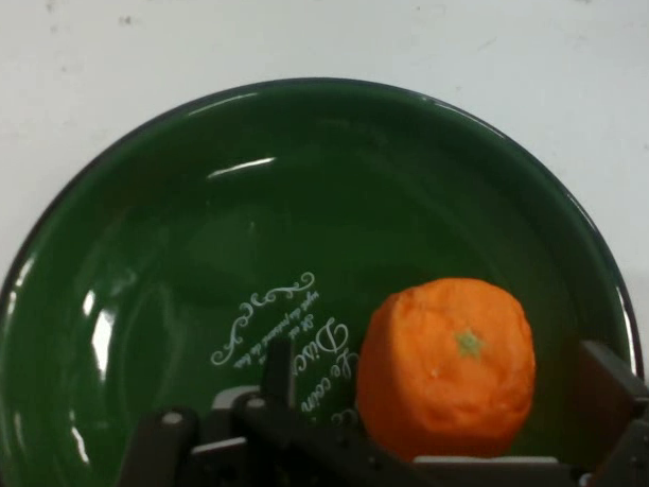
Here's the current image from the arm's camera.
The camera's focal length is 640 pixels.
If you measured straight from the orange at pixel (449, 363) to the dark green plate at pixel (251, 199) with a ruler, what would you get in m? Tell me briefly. roughly 0.115 m
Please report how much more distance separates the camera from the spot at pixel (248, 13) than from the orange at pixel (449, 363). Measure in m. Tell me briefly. Approximately 0.134 m.
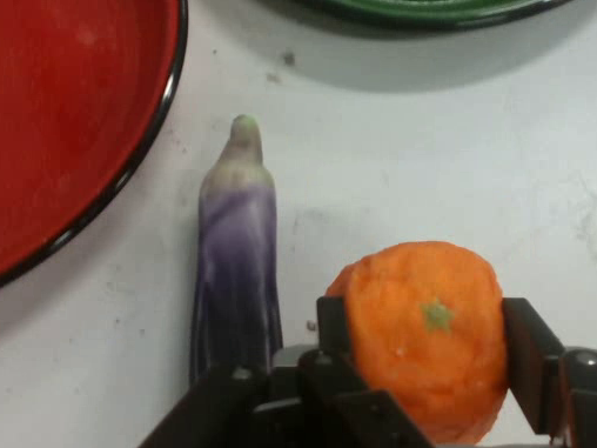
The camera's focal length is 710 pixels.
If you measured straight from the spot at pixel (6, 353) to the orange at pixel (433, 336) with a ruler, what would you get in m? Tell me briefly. roughly 0.180 m
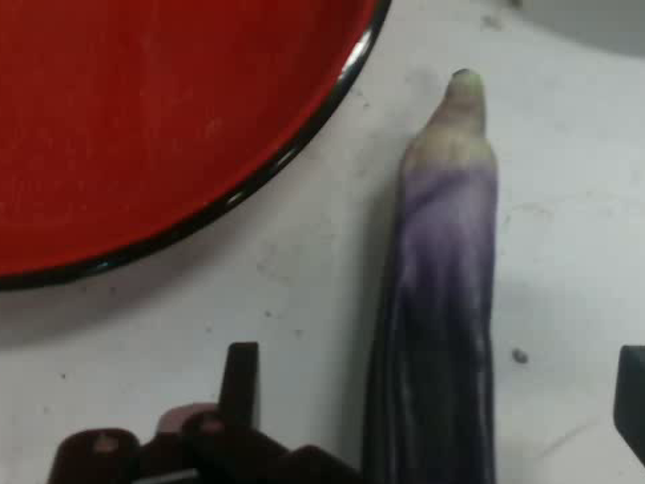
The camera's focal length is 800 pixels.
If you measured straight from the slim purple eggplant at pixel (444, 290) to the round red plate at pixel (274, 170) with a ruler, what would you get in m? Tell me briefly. roughly 0.056 m
